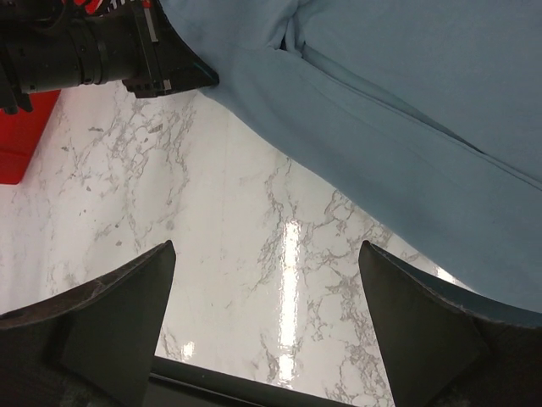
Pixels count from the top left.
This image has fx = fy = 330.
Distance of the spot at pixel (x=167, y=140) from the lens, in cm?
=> Approx. 44.1 cm.
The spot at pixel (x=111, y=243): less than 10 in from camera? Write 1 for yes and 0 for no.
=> 0
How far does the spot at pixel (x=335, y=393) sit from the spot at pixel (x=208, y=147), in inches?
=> Approx. 12.2 in.
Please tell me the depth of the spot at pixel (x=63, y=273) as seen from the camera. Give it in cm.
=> Approx. 50.4 cm.
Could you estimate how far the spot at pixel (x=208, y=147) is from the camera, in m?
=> Approx. 0.414 m.
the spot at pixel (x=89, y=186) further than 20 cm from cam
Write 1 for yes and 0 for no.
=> 1
